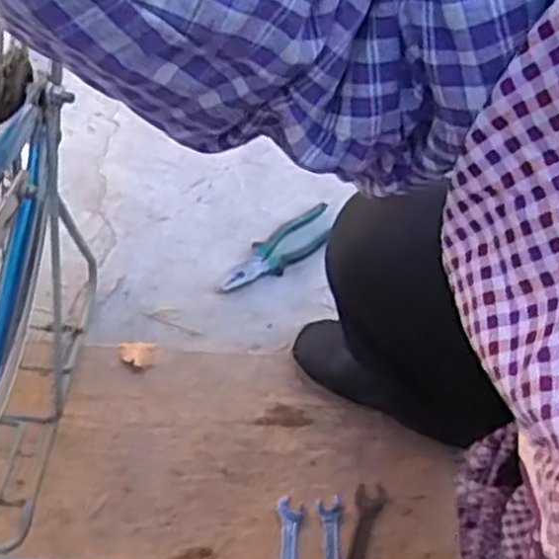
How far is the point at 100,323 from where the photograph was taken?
96.2cm

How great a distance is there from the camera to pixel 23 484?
2.732ft

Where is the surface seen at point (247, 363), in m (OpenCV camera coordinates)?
(-0.038, 0.097, 0.927)

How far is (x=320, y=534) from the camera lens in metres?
0.849

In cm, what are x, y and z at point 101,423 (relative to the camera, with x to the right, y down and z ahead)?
(-19.7, 15.7, 88.1)

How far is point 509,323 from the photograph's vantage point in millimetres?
242

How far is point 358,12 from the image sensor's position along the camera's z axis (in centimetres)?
23.1

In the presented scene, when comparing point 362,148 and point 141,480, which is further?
point 141,480

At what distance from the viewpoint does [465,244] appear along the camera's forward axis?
0.261 metres

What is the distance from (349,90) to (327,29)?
2.6cm

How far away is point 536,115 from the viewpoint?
0.217 metres

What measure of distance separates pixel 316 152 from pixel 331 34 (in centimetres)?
4.4

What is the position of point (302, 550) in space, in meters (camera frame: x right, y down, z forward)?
(0.024, 0.281, 0.848)

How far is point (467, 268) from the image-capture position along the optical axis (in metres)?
0.260

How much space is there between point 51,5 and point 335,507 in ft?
2.499

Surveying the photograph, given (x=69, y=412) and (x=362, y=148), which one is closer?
(x=362, y=148)

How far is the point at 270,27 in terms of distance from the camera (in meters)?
0.216

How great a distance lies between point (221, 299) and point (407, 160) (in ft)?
2.447

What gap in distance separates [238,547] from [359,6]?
0.713 m

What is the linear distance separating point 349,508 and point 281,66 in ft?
2.361
